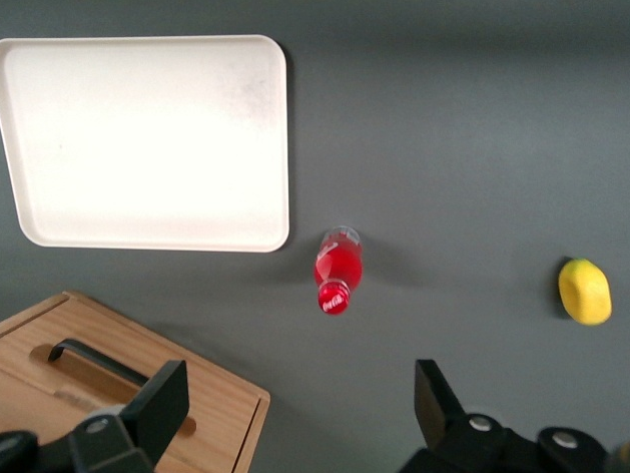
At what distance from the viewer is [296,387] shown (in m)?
0.581

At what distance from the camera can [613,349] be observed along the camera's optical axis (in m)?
0.525

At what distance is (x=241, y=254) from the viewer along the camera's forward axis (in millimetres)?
537

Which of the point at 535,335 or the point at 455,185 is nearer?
the point at 455,185

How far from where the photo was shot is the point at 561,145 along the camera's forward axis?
0.467 metres

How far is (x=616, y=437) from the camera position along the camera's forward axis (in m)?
0.557

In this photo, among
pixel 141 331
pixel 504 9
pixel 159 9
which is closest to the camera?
pixel 504 9

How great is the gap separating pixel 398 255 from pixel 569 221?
22.3 centimetres

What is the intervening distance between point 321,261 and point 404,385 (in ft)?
0.916

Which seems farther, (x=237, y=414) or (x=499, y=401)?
(x=499, y=401)

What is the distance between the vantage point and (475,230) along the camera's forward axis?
1.644 feet

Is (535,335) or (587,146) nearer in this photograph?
(587,146)

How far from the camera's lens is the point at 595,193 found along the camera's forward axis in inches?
18.79

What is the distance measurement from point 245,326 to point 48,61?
436 mm

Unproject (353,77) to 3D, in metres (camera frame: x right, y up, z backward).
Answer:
(0.047, 0.194, -0.470)

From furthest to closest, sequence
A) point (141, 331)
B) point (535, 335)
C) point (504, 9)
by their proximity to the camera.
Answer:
point (141, 331)
point (535, 335)
point (504, 9)

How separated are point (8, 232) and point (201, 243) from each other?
28.9cm

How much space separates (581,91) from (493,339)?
0.336 metres

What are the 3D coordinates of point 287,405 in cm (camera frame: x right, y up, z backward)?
(-4.1, -25.9, -59.0)

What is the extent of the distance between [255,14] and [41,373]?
0.478 metres

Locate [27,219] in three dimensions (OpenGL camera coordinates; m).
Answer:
(-0.409, 0.023, -0.550)

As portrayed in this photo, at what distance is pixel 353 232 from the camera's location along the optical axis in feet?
1.652

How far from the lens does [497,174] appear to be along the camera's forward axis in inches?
18.97
